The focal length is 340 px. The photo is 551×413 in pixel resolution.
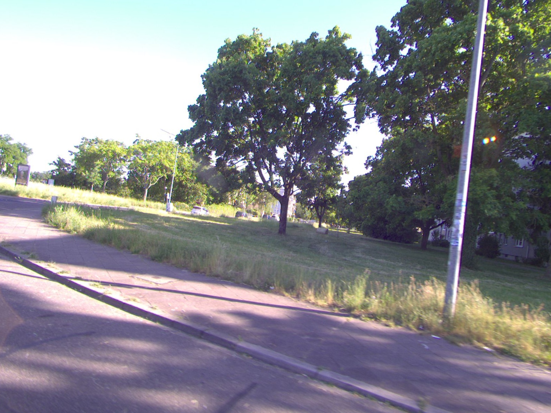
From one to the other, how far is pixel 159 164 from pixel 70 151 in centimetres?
2012

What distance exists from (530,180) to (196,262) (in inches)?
633

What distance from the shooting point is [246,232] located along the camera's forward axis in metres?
22.3

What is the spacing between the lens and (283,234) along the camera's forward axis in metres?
24.6

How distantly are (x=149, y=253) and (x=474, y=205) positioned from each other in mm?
12735

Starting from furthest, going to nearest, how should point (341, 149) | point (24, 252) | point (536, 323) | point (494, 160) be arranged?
point (341, 149), point (494, 160), point (24, 252), point (536, 323)

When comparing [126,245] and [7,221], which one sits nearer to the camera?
[126,245]

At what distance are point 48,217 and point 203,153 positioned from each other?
11.1 meters

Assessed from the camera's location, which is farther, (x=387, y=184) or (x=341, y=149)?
(x=341, y=149)

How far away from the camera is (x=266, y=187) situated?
833 inches

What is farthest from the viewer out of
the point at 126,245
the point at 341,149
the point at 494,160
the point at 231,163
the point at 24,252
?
the point at 231,163

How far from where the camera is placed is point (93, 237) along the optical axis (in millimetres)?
10354

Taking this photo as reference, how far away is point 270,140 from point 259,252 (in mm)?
9819

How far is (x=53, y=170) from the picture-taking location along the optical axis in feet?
231

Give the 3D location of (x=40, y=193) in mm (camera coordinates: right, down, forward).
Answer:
(-23376, -1211, 34393)

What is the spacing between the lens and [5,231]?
33.6 ft

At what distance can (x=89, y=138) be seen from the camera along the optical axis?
216 feet

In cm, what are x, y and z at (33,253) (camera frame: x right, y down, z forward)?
(-517, 98, 738)

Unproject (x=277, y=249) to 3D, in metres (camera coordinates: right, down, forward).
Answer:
(0.09, 1.79, 14.71)

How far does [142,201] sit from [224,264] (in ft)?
185

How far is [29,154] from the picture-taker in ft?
197

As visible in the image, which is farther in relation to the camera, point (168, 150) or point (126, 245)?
point (168, 150)

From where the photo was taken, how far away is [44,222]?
1362 cm
